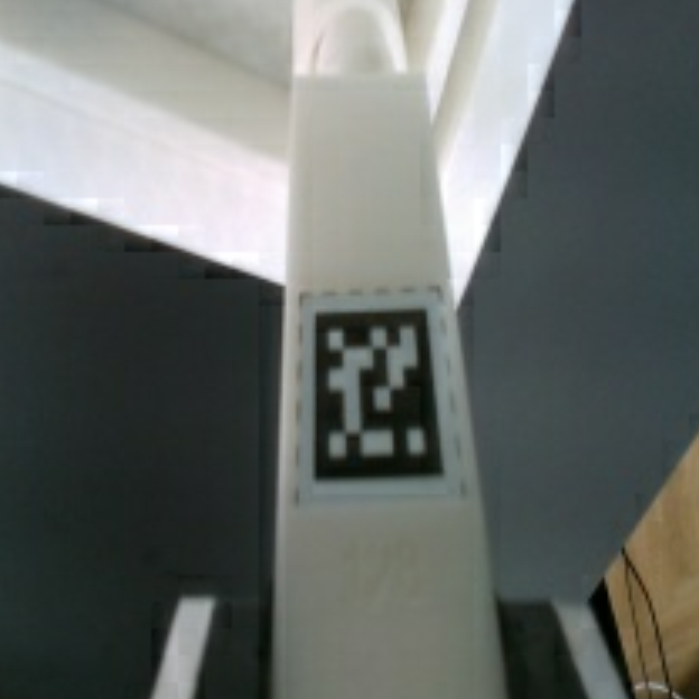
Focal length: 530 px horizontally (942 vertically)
Q1. Identify whichever of the spot at (656, 455) and the spot at (334, 633) lies farther from the camera. Format: JSON
A1. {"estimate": "spot at (656, 455)"}

Q2. What depth does the camera see the spot at (72, 31) at? In mm, please. Format: JSON
A2. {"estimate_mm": 156}

Q3. Say the depth of the spot at (115, 646). In mm, please. Format: JSON
A3. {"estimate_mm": 326}

Q4. Range to the spot at (8, 455)? In mm, please. Format: JSON
A4. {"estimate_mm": 250}

Q5. How much distance separates the camera from the spot at (499, 152)? In mm, please. Format: JSON
A5. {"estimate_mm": 167}

Q6. I need to know if the spot at (690, 559) is closer than 700 mm to the camera. Format: JSON
A6. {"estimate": false}

Q7. For the log: distance between the spot at (690, 559) and the spot at (656, 455)? In mm, please. Format: JSON
A7. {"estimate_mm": 1770}

Q8. Give an estimate of the distance between the spot at (72, 31) and the spot at (334, 633). In mm, please. Format: JSON
A8. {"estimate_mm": 138}

